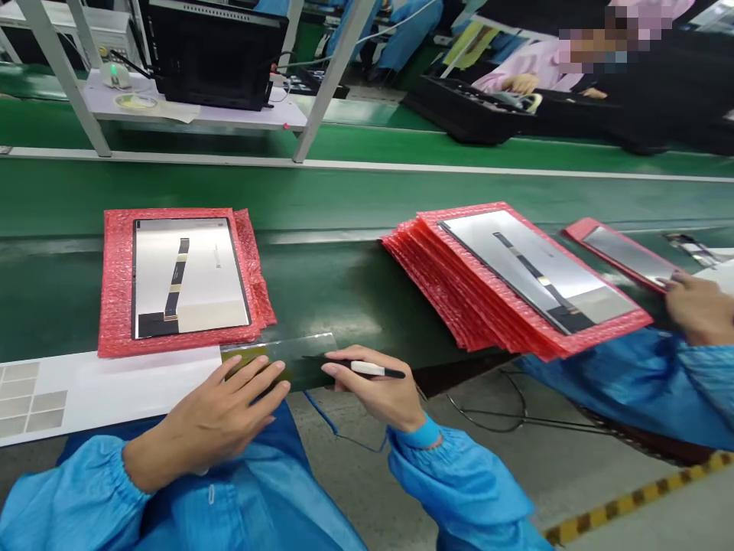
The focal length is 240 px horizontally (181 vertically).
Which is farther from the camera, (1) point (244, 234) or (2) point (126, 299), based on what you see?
(1) point (244, 234)

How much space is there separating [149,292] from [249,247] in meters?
0.189

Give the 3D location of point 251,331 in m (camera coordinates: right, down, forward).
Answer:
(-0.144, 0.101, 0.297)

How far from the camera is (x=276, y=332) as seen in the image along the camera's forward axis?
35.1 centimetres

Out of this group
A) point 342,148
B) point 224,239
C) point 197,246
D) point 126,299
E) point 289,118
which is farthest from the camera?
point 342,148

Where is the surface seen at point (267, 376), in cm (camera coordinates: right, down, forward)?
(-11.1, 16.0, 27.3)

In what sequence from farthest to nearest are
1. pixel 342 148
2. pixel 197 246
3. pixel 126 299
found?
pixel 342 148
pixel 197 246
pixel 126 299

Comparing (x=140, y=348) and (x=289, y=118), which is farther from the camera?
(x=289, y=118)

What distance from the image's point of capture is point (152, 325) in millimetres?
226

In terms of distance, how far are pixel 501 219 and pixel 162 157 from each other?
0.691 m

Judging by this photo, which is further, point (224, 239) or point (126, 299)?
point (224, 239)

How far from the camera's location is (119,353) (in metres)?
0.198

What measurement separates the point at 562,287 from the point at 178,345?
52.1cm

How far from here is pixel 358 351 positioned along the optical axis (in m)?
0.326

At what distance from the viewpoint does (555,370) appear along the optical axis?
1026 millimetres

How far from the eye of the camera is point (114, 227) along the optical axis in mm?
241

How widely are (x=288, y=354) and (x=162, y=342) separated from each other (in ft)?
0.567

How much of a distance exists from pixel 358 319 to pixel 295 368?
15.2cm

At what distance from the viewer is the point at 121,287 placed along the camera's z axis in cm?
22.1

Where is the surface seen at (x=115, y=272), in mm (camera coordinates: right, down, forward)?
(-319, -3, 222)

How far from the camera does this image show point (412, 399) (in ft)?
1.047

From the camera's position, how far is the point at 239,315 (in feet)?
0.958

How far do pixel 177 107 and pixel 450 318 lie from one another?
29.69 inches
